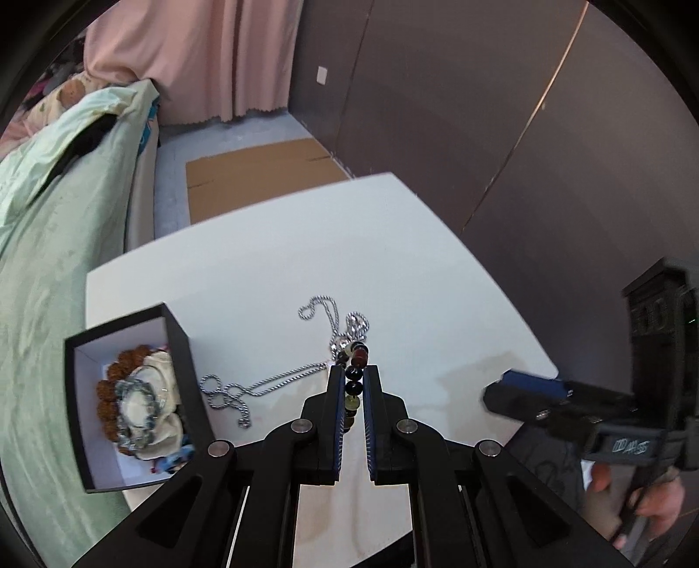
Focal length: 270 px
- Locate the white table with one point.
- column 271, row 271
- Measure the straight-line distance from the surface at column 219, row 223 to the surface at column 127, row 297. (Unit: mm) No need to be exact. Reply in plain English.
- The Euclidean distance from the surface at column 219, row 223 to the surface at column 127, row 297 measures 131 mm.
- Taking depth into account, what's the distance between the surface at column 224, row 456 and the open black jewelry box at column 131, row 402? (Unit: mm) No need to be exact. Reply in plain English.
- The direct distance between the surface at column 224, row 456 and the open black jewelry box at column 131, row 402 works out to 138 mm.
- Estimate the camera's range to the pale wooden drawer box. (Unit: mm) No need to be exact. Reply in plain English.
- I don't see a pale wooden drawer box.
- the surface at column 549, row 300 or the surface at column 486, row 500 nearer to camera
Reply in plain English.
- Between the surface at column 549, row 300 and the surface at column 486, row 500, the one that comes first in depth is the surface at column 486, row 500.
